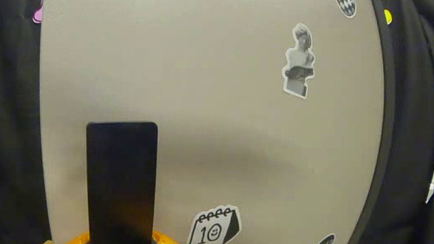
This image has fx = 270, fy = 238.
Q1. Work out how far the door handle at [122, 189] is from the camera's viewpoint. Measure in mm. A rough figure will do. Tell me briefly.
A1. Somewhere near 104 mm.

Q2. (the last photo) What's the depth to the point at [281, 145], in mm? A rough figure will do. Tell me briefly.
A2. Close to 167 mm.

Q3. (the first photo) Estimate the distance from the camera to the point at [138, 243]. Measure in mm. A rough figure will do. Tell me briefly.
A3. Approximately 110 mm.

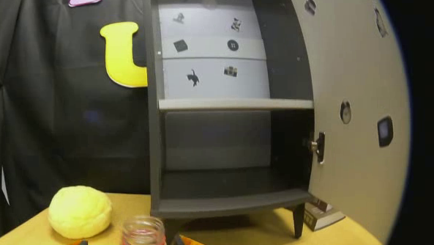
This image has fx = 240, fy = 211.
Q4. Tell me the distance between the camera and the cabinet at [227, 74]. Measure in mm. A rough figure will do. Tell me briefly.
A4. It's 728 mm away.

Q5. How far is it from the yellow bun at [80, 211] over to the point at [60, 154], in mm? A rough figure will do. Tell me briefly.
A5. Approximately 530 mm.

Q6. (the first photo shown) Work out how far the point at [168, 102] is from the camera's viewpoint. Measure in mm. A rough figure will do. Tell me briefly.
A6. Around 133 mm.

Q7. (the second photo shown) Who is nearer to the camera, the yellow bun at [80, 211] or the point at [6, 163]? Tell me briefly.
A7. The yellow bun at [80, 211] is in front.

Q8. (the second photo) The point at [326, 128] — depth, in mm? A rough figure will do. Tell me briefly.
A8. Close to 434 mm.

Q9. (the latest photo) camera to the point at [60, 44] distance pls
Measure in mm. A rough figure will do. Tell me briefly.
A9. Depth: 851 mm.

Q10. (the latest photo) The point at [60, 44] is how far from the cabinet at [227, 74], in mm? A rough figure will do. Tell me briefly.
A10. Roughly 787 mm.

